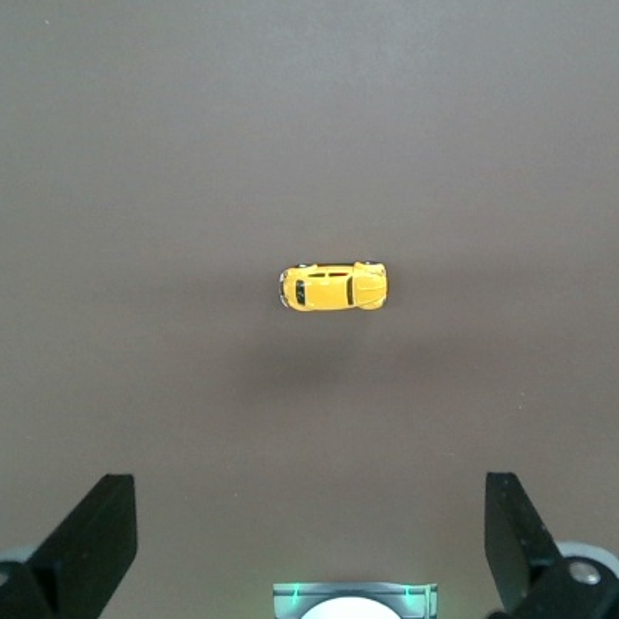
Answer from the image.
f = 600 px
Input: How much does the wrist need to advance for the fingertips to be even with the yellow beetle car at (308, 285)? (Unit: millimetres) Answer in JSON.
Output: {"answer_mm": 429}
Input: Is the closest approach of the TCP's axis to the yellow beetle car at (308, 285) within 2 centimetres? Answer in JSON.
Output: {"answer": false}
